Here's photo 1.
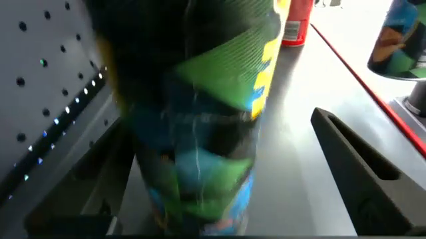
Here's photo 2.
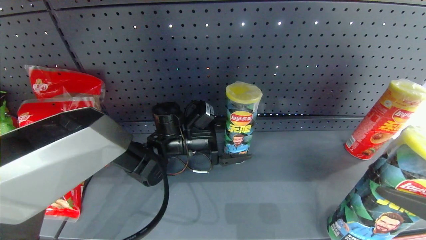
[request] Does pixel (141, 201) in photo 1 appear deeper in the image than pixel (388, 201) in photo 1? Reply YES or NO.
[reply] YES
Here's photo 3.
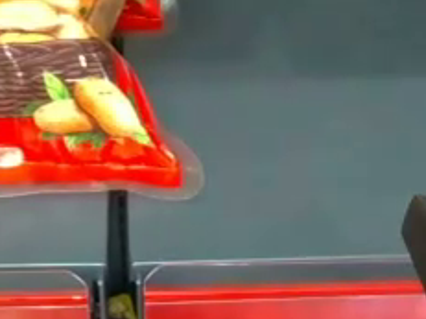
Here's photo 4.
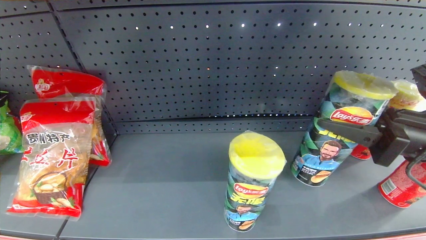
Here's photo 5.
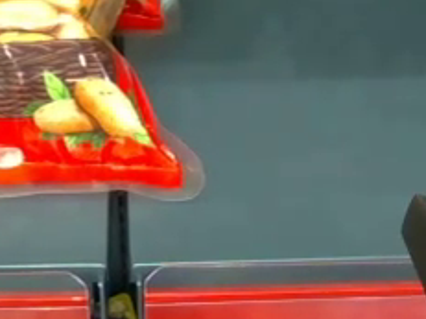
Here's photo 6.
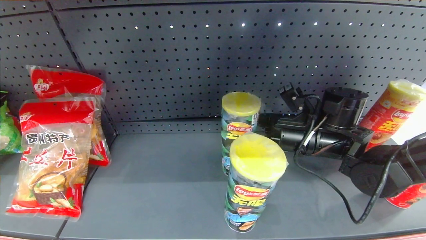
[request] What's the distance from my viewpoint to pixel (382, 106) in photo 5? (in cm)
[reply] 36.4 centimeters
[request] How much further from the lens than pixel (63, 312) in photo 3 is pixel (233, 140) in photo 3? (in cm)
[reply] 7.0 centimeters
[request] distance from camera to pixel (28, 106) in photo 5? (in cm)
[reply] 29.7 centimeters
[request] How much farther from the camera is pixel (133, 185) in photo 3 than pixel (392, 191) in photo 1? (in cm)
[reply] 23.9 centimeters
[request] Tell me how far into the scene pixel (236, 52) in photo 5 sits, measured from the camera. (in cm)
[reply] 40.2 centimeters
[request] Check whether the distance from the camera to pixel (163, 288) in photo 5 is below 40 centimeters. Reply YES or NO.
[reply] YES
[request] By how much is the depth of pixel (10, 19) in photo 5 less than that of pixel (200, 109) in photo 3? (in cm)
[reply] 5.9 centimeters
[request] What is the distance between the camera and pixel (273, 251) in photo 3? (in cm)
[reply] 28.4 centimeters
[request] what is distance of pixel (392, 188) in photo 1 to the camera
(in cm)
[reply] 7.2 centimeters
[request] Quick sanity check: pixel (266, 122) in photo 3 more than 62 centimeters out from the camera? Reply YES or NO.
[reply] NO
